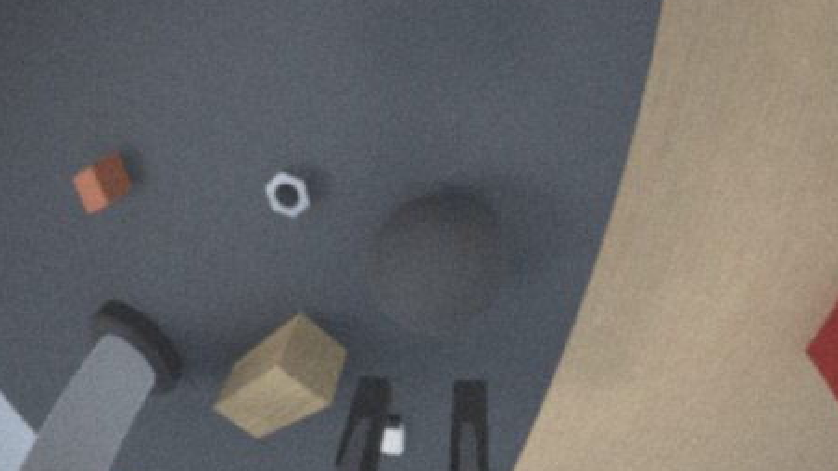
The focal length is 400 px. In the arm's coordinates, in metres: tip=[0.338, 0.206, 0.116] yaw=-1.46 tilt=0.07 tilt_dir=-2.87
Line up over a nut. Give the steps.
Nut: pixel (284, 199)
Spot straight below the gripper: (431, 309)
Offset right in the picture ≈ -0.073 m
Offset up in the picture ≈ 0.020 m
Picture right, in the arm's axes = (cos(yaw), sin(yaw)) = (cos(-1.46), sin(-1.46)) = (0.111, -0.994)
Picture up, in the arm's axes = (-sin(yaw), cos(yaw)) = (0.994, 0.111)
Move = offset right * picture right + offset up * picture up = -0.073 * (0.111, -0.994) + 0.020 * (0.994, 0.111) = (0.012, 0.075) m
New position = tip + move = (0.338, 0.206) + (0.012, 0.075) = (0.350, 0.281) m
Distance to move = sqrt(0.012^2 + 0.075^2) = 0.076 m
Lined up to begin with (within 0.02 m)? 0.076 >= 0.02, so no
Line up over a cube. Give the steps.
Cube: pixel (102, 182)
Spot straight below the gripper: (431, 309)
Offset right in the picture ≈ -0.179 m
Offset up in the picture ≈ 0.045 m
Picture right, in the arm's axes = (cos(yaw), sin(yaw)) = (cos(-1.46), sin(-1.46)) = (0.111, -0.994)
Picture up, in the arm's axes = (-sin(yaw), cos(yaw)) = (0.994, 0.111)
Move = offset right * picture right + offset up * picture up = -0.179 * (0.111, -0.994) + 0.045 * (0.994, 0.111) = (0.025, 0.183) m
New position = tip + move = (0.338, 0.206) + (0.025, 0.183) = (0.363, 0.389) m
Distance to move = sqrt(0.025^2 + 0.183^2) = 0.185 m
Lined up to begin with (within 0.02 m)? 0.185 >= 0.02, so no
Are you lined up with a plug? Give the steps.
Plug: pixel (393, 436)
Spot straight below the gripper: (431, 309)
Offset right in the picture ≈ -0.044 m
Offset up in the picture ≈ -0.168 m
Picture right, in the arm's axes = (cos(yaw), sin(yaw)) = (cos(-1.46), sin(-1.46)) = (0.111, -0.994)
Picture up, in the arm's axes = (-sin(yaw), cos(yaw)) = (0.994, 0.111)
Move = offset right * picture right + offset up * picture up = -0.044 * (0.111, -0.994) + (-0.168) * (0.994, 0.111) = (-0.172, 0.025) m
New position = tip + move = (0.338, 0.206) + (-0.172, 0.025) = (0.166, 0.231) m
Distance to move = sqrt((-0.172)^2 + 0.025^2) = 0.174 m
Lined up (within 0.02 m)? 0.174 >= 0.02, so no
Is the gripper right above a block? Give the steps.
Block: pixel (282, 379)
Spot straight below the gripper: (431, 309)
Offset right in the picture ≈ -0.083 m
Offset up in the picture ≈ -0.062 m
Picture right, in the arm's axes = (cos(yaw), sin(yaw)) = (cos(-1.46), sin(-1.46)) = (0.111, -0.994)
Picture up, in the arm's axes = (-sin(yaw), cos(yaw)) = (0.994, 0.111)
Move = offset right * picture right + offset up * picture up = -0.083 * (0.111, -0.994) + (-0.062) * (0.994, 0.111) = (-0.071, 0.076) m
New position = tip + move = (0.338, 0.206) + (-0.071, 0.076) = (0.267, 0.282) m
Distance to move = sqrt((-0.071)^2 + 0.076^2) = 0.104 m
Lined up (within 0.02 m)? 0.104 >= 0.02, so no
